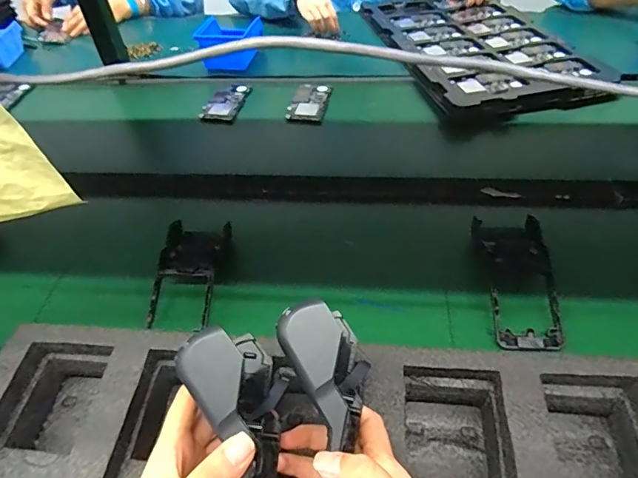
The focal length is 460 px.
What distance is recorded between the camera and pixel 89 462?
36.6cm

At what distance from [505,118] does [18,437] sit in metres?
0.814

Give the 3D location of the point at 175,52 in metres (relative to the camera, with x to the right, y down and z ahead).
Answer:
(-0.321, -0.418, 1.037)

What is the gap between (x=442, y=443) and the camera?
42.4cm

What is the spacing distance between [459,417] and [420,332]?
11.7cm

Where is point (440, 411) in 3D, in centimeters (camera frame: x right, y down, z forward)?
(11.6, 16.5, 44.4)

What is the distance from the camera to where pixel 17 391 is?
16.56 inches

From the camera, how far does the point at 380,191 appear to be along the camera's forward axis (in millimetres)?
689

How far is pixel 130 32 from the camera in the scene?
1174mm

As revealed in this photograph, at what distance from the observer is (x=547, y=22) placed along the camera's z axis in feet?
3.495

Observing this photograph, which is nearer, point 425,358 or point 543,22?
point 425,358

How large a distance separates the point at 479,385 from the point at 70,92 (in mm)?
960

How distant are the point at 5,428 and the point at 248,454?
0.288 m

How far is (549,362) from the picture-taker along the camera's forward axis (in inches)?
15.63

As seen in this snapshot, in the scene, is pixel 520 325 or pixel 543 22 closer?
pixel 520 325

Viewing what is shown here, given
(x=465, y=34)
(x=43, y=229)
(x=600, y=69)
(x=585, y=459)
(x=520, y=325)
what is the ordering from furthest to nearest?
(x=465, y=34) > (x=600, y=69) > (x=43, y=229) > (x=520, y=325) > (x=585, y=459)

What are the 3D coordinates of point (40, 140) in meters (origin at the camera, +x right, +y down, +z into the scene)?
(-0.505, -0.179, 0.840)

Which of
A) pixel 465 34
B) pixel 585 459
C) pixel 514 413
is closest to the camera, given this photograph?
pixel 514 413

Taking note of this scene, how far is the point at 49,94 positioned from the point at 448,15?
0.913 metres

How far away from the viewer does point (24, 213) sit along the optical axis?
1.091 feet

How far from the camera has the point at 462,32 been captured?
101.5 cm

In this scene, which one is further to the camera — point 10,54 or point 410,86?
point 10,54

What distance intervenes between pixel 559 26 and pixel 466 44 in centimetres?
25.9
